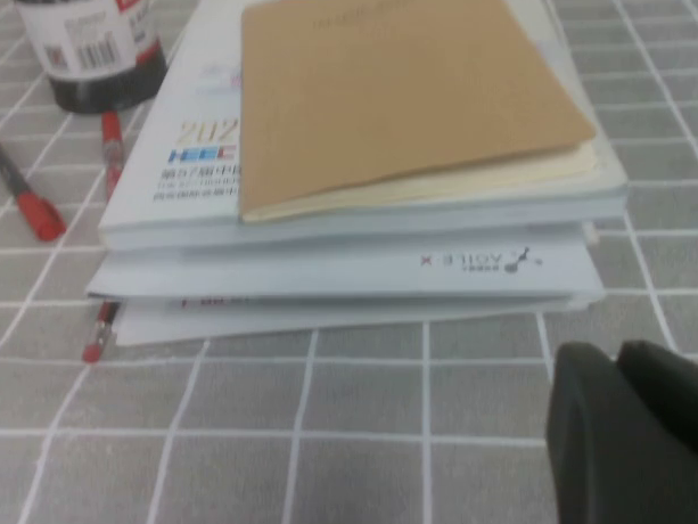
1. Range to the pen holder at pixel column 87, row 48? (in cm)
41.4 centimeters
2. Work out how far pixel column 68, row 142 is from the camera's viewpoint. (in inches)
17.1 inches
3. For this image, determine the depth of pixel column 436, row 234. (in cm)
28.6 centimeters
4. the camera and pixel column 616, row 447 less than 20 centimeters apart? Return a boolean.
true
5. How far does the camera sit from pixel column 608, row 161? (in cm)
26.7 centimeters
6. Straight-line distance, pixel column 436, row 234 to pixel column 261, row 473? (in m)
0.117 meters
